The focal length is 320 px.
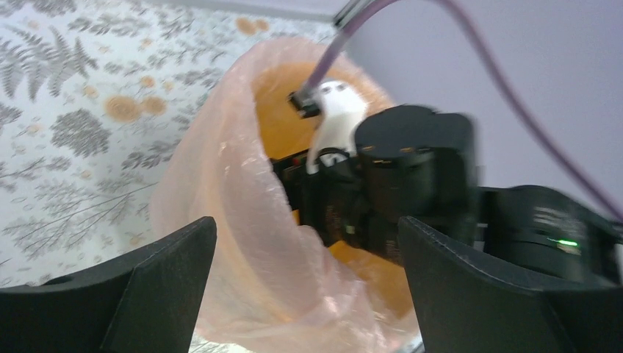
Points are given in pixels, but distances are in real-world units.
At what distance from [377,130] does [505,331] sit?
0.427ft

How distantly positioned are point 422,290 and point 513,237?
99 millimetres

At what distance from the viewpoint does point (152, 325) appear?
0.089m

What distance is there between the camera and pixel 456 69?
0.645 metres

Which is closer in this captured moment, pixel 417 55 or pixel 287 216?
pixel 287 216

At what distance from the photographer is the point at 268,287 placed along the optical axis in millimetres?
192

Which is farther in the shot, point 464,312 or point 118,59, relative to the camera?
point 118,59

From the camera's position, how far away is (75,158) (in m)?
0.367

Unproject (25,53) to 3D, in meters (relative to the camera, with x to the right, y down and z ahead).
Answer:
(-0.343, -0.151, 0.373)

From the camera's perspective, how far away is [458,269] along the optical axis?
8.9 centimetres

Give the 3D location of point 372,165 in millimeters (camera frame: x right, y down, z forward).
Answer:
(32, -8, 172)

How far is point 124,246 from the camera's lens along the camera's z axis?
0.367 metres

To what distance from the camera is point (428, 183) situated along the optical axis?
170 millimetres

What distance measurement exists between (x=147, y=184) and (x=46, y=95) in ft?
0.498

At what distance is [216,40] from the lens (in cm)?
54.0

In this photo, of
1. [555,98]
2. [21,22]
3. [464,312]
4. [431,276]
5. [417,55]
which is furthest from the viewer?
[417,55]

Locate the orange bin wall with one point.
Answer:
(283, 125)

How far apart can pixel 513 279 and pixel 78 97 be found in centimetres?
48.1

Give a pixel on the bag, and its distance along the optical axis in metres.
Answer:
(242,220), 0.191 metres
